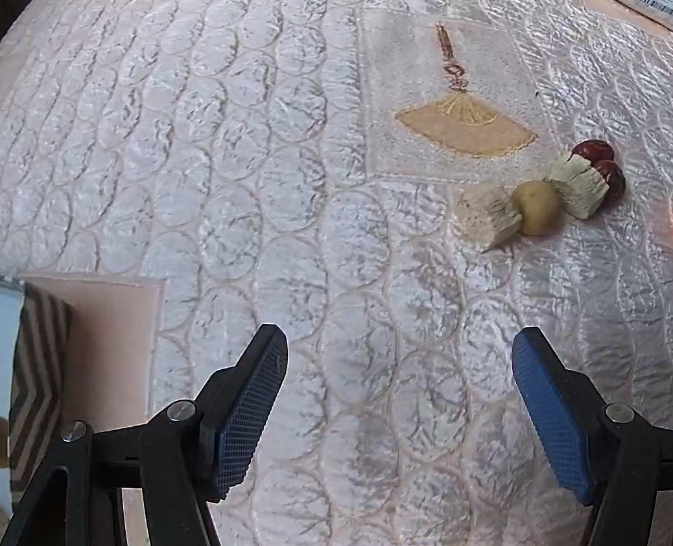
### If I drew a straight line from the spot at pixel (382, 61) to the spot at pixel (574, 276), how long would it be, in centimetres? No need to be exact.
16 centimetres

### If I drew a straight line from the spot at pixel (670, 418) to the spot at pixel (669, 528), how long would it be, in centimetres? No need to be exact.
6 centimetres

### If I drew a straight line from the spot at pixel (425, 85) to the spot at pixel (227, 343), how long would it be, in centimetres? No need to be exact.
17 centimetres

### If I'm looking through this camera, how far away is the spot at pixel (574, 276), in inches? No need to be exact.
6 inches

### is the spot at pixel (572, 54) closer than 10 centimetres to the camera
nope

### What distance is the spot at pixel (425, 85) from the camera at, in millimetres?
198 millimetres

